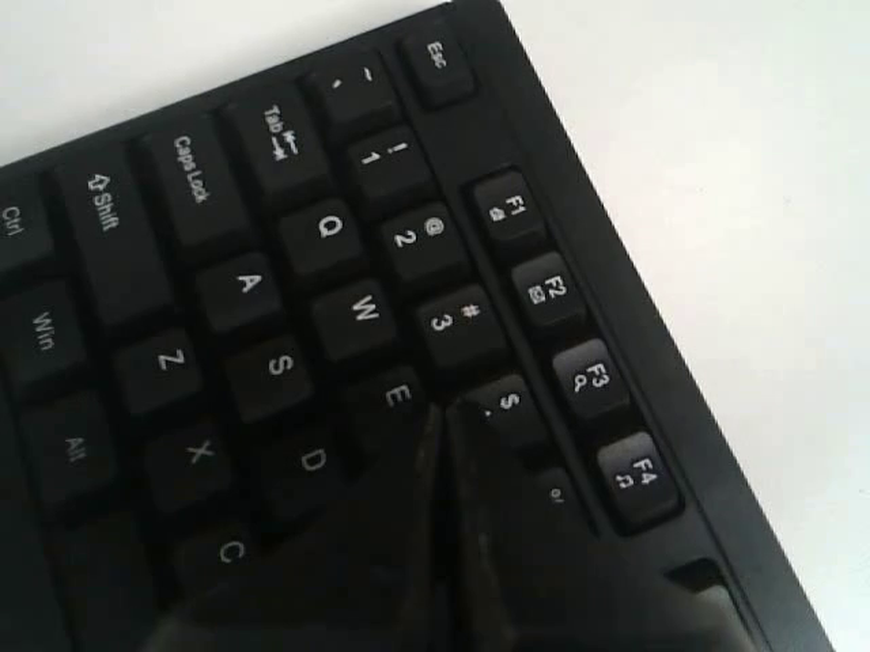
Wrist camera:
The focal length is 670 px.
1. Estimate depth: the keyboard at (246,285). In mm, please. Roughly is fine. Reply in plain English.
About 133 millimeters from the camera.
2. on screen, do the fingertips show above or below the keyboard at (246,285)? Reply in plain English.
In the camera image, the fingertips are below the keyboard at (246,285).
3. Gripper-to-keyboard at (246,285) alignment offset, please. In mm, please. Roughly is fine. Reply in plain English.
Move 38 millimeters to the left and 29 millimeters up.
